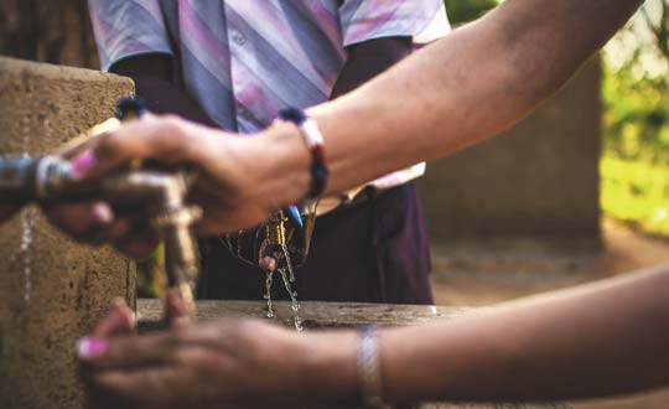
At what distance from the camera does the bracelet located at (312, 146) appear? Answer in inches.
The bracelet located at (312, 146) sits about 32.0in away.
